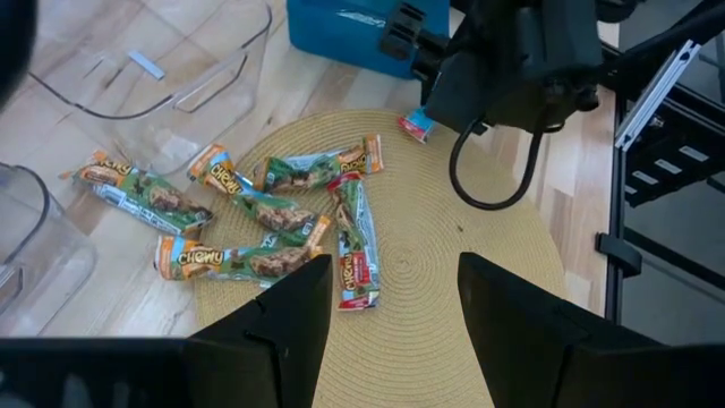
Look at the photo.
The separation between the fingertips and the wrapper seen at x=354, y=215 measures 24 centimeters.
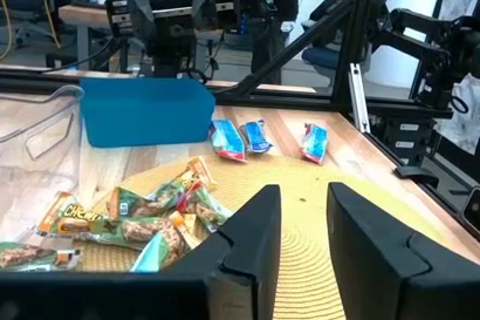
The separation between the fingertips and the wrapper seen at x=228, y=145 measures 43 centimeters.
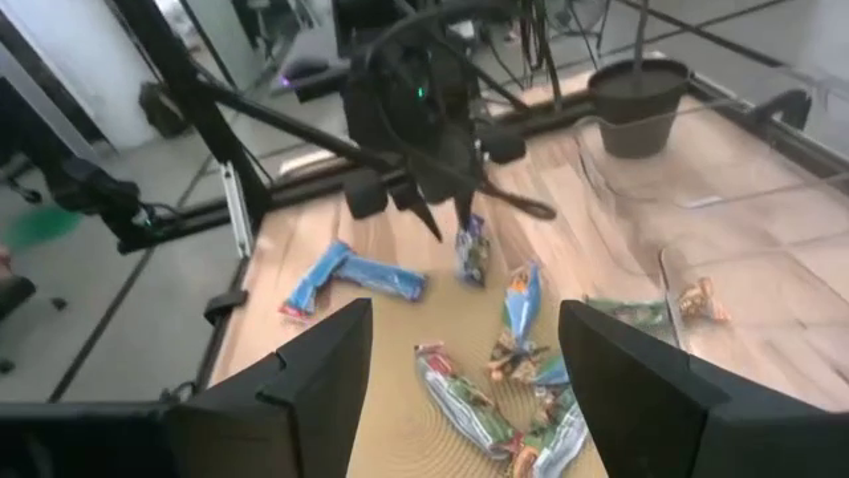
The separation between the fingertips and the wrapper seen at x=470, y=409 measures 28 centimeters.
